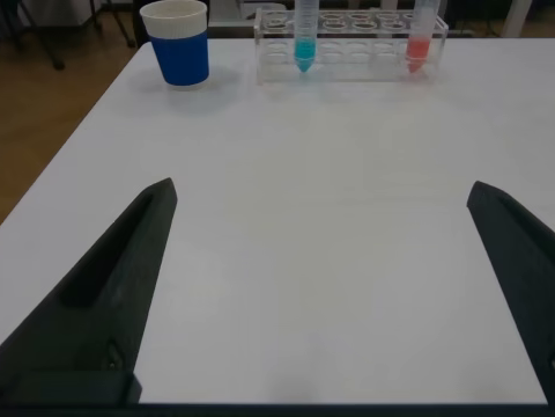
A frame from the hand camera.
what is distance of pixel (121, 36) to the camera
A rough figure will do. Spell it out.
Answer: two hundred sixty-nine centimetres
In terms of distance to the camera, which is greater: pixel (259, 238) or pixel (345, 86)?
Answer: pixel (345, 86)
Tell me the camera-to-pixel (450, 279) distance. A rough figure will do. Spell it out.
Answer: twenty-seven centimetres
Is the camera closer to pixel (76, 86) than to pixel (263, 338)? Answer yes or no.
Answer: no
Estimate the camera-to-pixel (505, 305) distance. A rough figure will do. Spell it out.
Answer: twenty-five centimetres
